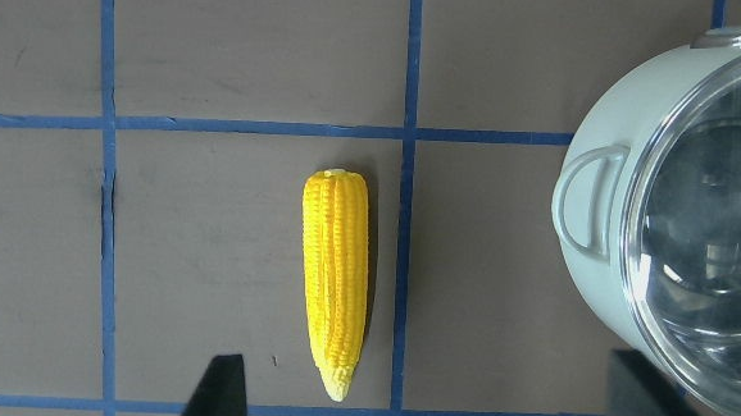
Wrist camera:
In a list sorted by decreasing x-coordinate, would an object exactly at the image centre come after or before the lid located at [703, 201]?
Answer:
after
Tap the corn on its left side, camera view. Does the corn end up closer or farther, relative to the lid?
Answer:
closer
